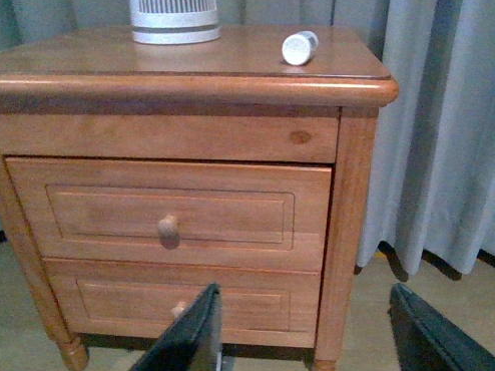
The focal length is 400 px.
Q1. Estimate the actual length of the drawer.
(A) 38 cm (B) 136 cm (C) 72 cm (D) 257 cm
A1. A

